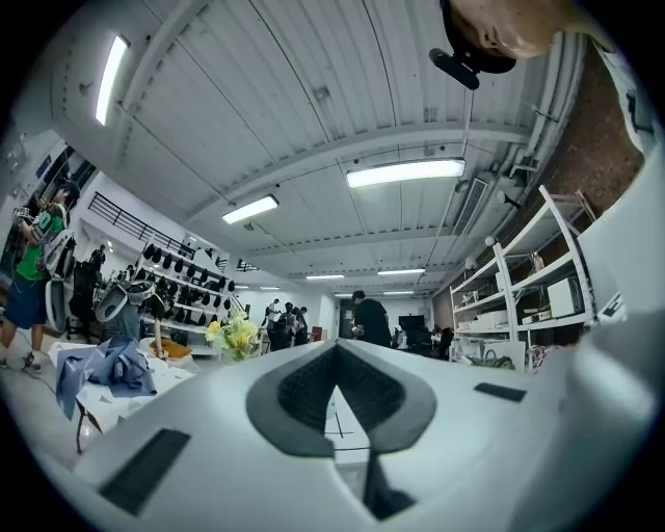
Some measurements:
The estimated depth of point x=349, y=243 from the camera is 321.3 cm.
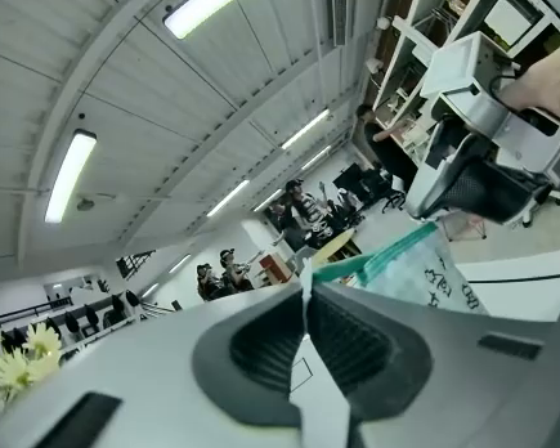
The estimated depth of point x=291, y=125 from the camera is 382.6 cm.
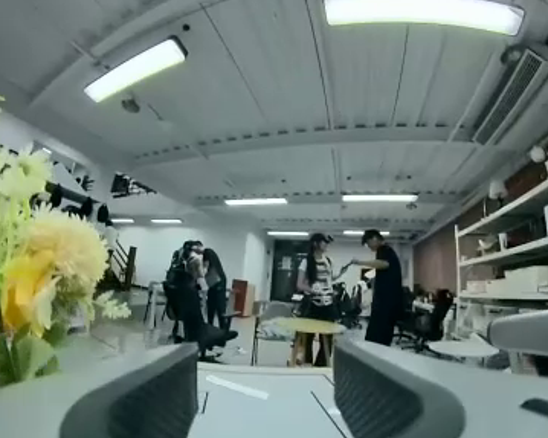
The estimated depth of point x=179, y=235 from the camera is 472.2 cm.
